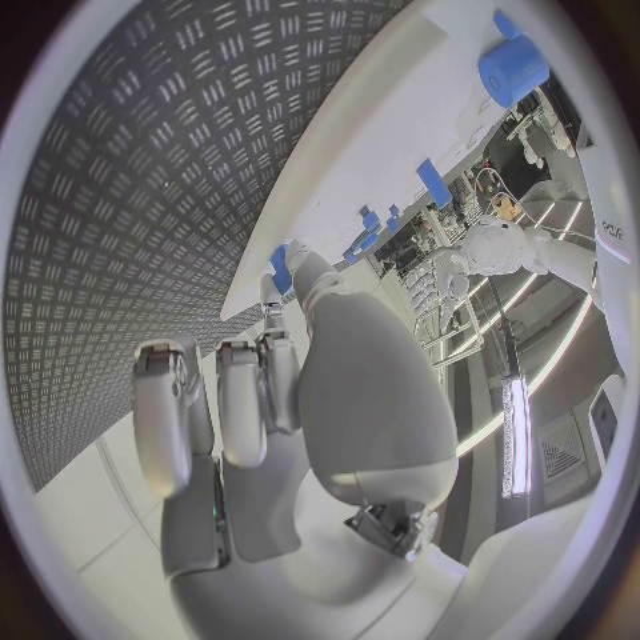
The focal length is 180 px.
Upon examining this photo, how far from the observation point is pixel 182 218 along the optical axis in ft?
0.199

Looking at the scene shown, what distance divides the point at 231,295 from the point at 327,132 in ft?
0.405

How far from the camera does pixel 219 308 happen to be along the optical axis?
16.1cm

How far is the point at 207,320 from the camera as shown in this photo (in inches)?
6.35

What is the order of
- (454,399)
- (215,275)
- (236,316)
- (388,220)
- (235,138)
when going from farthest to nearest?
(454,399) → (388,220) → (236,316) → (215,275) → (235,138)

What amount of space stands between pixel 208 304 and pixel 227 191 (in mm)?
94

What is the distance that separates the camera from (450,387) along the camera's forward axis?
2.350 metres

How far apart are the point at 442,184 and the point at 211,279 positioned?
200 millimetres

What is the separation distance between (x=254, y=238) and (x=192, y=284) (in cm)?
4.8

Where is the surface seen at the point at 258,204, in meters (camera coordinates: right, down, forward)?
(-0.031, -0.051, 0.089)

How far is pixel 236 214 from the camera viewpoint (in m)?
0.084

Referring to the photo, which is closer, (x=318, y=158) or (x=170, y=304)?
(x=318, y=158)

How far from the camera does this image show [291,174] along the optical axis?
0.077 m

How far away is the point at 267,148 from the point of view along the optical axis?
63 millimetres

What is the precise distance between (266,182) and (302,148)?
23 millimetres

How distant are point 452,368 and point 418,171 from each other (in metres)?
3.302

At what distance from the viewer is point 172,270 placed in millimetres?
78

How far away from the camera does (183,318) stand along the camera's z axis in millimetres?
123

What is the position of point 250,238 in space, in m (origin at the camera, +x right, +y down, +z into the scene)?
(-0.042, -0.043, 0.110)

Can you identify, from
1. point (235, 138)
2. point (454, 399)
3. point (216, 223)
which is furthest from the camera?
point (454, 399)

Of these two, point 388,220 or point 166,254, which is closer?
point 166,254

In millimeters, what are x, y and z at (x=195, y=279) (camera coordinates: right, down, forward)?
(-76, -21, 100)

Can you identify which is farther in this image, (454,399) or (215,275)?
(454,399)
